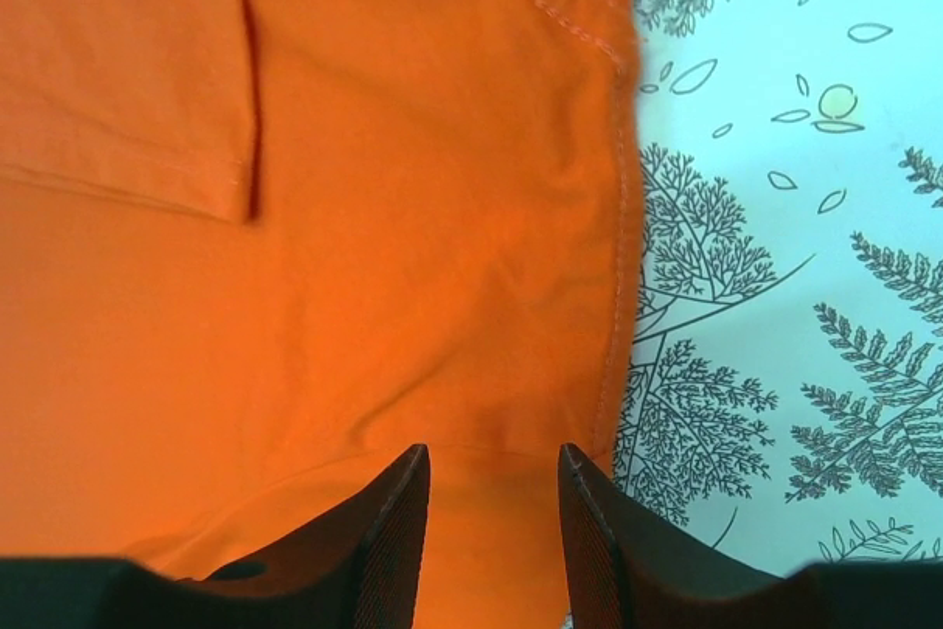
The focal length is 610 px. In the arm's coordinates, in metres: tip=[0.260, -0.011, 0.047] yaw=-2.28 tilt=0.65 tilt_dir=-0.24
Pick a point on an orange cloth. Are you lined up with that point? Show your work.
Orange cloth: pixel (212, 376)
Spot straight below the gripper: (532, 411)
Gap right in the image ≈ -0.118 m
Gap up in the image ≈ 0.000 m
Image right, in the arm's axes = (cos(yaw), sin(yaw)) = (cos(-2.28), sin(-2.28)) = (-0.651, -0.759)
Image up, in the arm's axes = (-sin(yaw), cos(yaw)) = (0.759, -0.651)
Move = gap right × image right + gap up × image up = -0.118 × (-0.651, -0.759) + 0.000 × (0.759, -0.651) = (0.077, 0.090) m
Target = tip + move = (0.260, -0.011) + (0.077, 0.090) = (0.337, 0.079) m
Distance to move = √(0.077² + 0.090²) = 0.118 m
Lined up (within 0.02 m)? 0.118 ≥ 0.02, so no
